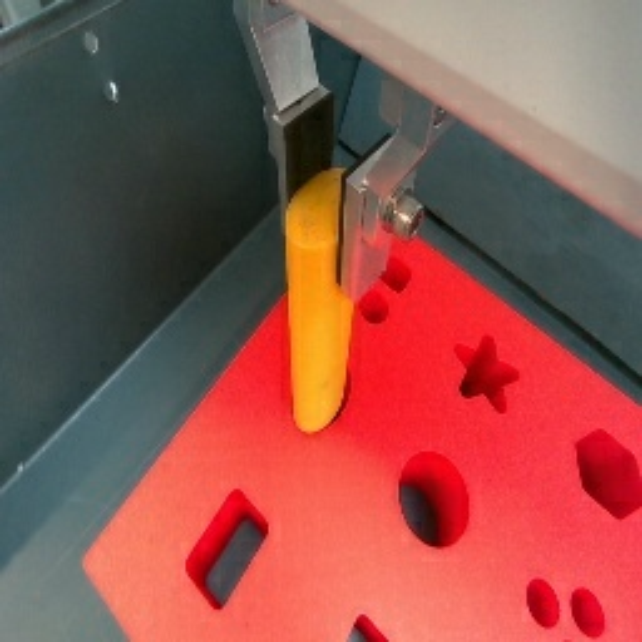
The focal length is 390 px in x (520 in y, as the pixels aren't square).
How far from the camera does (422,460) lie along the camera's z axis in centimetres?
20.9

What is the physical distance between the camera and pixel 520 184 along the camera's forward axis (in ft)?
0.981

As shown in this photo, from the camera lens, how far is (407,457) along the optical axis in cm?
20.1

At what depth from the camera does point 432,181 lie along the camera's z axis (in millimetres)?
330

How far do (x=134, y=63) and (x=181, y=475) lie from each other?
0.171m

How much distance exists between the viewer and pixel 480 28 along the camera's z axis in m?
0.064

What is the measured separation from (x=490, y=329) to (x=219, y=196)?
0.198 meters

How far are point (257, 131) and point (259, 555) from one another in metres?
0.223

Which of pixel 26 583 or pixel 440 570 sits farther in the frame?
pixel 26 583

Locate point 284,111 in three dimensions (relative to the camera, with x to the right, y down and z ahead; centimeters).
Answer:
(-1.0, -5.3, 13.0)

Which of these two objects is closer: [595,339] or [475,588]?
[475,588]

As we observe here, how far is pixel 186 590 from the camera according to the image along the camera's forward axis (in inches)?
6.80

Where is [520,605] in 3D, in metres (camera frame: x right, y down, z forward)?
(0.094, 0.097, 0.176)

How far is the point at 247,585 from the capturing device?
0.175 meters

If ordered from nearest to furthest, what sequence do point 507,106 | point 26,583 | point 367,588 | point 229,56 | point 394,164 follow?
point 507,106
point 394,164
point 367,588
point 26,583
point 229,56

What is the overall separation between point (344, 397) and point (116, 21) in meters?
0.194

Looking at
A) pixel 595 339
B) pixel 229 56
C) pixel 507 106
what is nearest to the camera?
pixel 507 106

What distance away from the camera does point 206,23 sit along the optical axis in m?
0.241

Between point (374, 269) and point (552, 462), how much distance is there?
0.143 metres

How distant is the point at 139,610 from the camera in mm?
169

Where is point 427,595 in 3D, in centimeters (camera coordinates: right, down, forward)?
(5.2, 9.3, 17.6)

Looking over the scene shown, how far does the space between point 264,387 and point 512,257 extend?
217 millimetres

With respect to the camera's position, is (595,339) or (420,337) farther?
(595,339)
